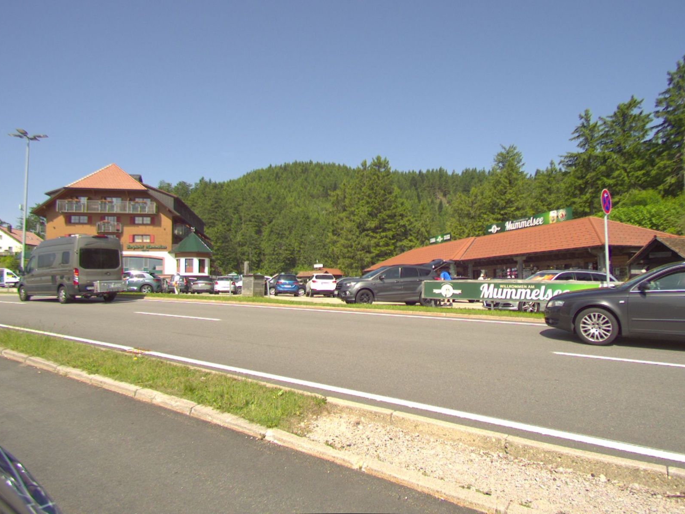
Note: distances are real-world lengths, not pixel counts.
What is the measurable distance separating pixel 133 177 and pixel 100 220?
1001cm

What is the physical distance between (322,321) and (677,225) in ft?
120

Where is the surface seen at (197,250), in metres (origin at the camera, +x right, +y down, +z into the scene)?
(-23.06, -0.95, 68.70)

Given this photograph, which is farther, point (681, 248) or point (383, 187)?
point (383, 187)

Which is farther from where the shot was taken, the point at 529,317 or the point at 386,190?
the point at 386,190

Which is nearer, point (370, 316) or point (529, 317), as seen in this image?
point (529, 317)

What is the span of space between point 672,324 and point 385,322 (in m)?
5.76

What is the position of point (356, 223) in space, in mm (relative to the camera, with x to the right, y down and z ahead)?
(2267, -4921, 65359)

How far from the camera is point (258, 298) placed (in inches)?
676

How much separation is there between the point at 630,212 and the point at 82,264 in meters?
41.7

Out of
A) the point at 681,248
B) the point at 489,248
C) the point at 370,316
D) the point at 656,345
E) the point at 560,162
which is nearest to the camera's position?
the point at 656,345

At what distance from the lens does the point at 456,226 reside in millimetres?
71199

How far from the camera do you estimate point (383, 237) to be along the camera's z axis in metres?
65.9

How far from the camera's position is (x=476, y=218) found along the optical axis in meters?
73.0

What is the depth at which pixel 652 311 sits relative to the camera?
6.75 meters

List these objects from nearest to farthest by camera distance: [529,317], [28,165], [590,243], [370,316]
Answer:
[529,317] → [370,316] → [590,243] → [28,165]

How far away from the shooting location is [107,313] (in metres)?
13.6

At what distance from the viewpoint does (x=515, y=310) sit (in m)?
12.3

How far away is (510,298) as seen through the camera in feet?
38.1

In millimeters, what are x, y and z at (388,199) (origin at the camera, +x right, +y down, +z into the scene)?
(7373, -8807, 67373)

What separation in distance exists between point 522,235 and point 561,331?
31389mm

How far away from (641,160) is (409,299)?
5471 cm

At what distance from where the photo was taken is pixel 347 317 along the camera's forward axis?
11.8 metres
